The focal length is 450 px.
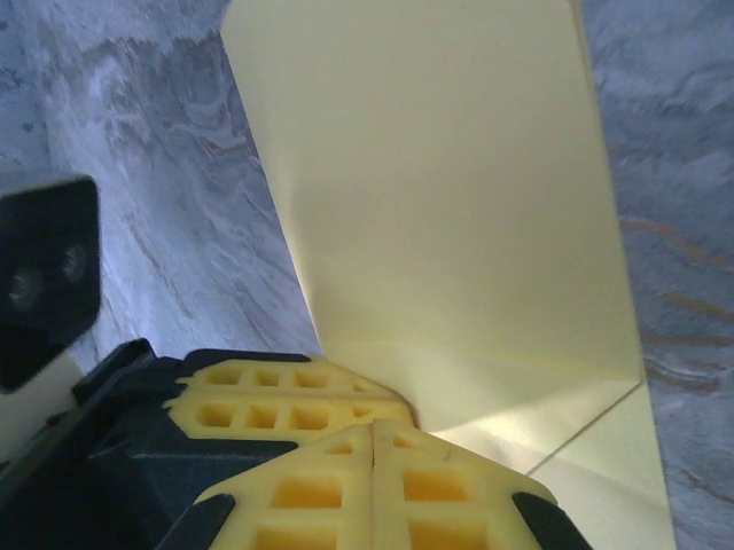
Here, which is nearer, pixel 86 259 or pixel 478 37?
pixel 478 37

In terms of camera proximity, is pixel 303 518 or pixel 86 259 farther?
pixel 86 259

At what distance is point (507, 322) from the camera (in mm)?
97

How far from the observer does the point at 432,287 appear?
11.2 centimetres

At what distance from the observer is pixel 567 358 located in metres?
0.09

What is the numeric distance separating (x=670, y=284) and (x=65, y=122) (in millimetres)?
512

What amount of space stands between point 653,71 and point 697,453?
0.205ft

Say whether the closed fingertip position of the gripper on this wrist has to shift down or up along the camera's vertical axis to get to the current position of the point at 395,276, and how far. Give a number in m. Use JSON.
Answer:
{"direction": "up", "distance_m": 0.035}

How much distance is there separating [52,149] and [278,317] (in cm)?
51.0

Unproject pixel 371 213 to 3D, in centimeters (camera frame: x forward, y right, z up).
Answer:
(12.3, 0.1, 1.7)

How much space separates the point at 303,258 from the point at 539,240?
0.09m

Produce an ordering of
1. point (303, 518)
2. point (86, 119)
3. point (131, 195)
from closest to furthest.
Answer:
1. point (303, 518)
2. point (131, 195)
3. point (86, 119)

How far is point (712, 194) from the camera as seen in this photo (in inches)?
2.57

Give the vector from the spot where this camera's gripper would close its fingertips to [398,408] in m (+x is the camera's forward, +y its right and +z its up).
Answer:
(0.031, 0.007, -0.002)

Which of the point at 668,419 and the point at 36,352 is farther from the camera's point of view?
the point at 36,352

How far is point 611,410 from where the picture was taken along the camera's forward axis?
0.08 metres

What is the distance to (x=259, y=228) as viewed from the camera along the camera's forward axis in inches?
6.84

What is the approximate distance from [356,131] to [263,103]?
0.160ft

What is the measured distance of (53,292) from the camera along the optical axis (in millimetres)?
108

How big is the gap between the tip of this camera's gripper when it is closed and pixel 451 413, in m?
0.03

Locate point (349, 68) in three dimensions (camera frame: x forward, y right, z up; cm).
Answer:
(11.6, -0.5, 5.4)

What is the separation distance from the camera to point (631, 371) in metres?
0.08

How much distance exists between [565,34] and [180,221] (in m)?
0.21

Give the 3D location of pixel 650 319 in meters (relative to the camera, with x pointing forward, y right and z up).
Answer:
(0.075, 0.048, -0.007)

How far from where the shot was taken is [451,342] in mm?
111

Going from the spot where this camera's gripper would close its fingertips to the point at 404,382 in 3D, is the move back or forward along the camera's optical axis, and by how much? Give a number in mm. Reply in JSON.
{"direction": "forward", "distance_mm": 35}

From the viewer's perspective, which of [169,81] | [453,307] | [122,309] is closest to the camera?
[453,307]
